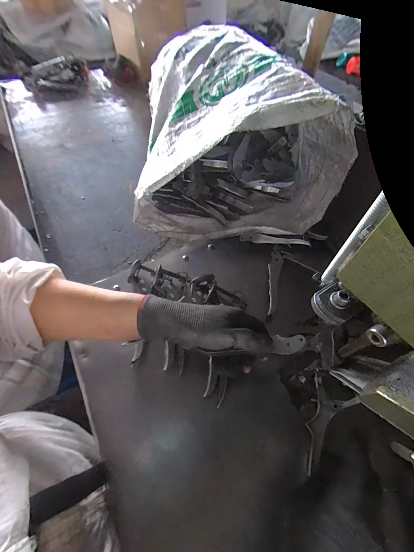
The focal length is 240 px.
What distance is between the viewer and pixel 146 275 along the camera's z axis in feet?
1.45

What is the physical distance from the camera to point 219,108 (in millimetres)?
348

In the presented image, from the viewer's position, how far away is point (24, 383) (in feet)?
2.61

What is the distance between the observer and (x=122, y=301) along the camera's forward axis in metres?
0.26

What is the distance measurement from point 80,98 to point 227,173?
96.2 centimetres

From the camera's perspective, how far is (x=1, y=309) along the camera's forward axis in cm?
22.6

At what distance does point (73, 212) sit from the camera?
53.6 cm

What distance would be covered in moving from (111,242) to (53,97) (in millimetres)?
945

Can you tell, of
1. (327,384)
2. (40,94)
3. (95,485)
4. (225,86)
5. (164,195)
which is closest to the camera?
(95,485)

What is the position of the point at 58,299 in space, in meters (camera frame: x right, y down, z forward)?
(-0.155, 0.024, 0.246)

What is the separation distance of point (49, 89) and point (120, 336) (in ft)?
4.09

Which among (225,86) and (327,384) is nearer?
(327,384)

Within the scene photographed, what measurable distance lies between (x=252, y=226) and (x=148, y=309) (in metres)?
0.26

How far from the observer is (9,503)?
15.4cm

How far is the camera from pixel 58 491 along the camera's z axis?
0.21m

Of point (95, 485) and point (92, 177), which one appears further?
point (92, 177)

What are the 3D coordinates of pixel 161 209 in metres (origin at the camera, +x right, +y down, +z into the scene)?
(-0.090, -0.134, 0.472)

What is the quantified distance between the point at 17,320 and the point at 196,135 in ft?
1.08

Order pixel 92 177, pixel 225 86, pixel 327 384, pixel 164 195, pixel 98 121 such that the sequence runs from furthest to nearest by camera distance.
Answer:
pixel 98 121
pixel 92 177
pixel 164 195
pixel 225 86
pixel 327 384

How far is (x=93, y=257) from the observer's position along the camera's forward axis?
46.1 cm

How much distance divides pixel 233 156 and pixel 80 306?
34.6 centimetres

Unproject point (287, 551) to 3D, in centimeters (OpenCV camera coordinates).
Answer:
(7.0, 23.9, 20.5)

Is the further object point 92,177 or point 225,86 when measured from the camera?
point 92,177
